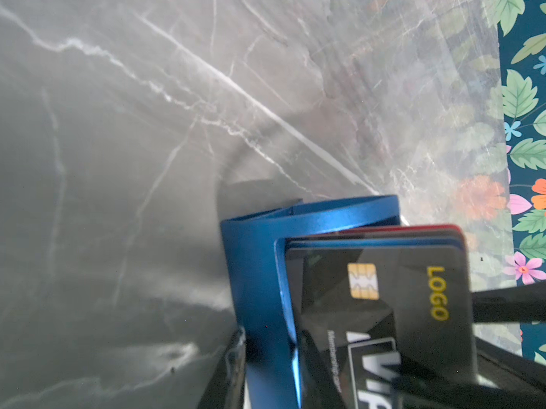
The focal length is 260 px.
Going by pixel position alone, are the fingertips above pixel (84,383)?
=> Yes.
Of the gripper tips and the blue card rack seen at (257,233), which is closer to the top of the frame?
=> The blue card rack seen at (257,233) is nearer the top of the frame than the gripper tips.
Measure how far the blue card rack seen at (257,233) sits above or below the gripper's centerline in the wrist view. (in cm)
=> You need 4.1 cm up.
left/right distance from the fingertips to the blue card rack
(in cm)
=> Looks like 0.6 cm to the left.
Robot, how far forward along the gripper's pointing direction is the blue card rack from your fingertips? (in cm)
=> That'd be 0.7 cm.
